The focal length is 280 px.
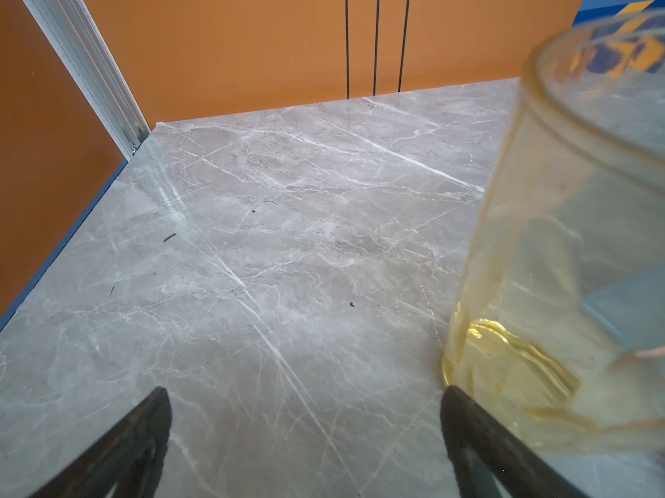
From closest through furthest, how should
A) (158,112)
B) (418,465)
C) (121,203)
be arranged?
(418,465)
(121,203)
(158,112)

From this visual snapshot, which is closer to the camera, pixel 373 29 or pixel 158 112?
pixel 373 29

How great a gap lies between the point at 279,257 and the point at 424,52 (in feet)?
1.12

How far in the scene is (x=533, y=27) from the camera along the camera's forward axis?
0.37m

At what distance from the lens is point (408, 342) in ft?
0.56

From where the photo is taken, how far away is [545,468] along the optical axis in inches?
2.63

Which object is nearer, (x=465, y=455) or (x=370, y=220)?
(x=465, y=455)

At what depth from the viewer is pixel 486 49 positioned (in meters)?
0.38

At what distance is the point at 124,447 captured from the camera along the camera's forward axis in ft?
0.22

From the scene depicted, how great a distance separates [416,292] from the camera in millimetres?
190

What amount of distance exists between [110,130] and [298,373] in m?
0.45

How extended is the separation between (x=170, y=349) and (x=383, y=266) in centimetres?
15.3

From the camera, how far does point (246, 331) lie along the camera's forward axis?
0.588 ft

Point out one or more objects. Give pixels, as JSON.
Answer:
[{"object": "yellow glass", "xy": [587, 258]}]

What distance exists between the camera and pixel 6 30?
255 mm

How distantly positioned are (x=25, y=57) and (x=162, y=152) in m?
0.16

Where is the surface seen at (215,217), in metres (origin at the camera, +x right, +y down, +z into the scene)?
(-0.110, -0.028, 0.252)

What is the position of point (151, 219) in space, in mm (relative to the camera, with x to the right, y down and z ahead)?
(-177, -27, 256)
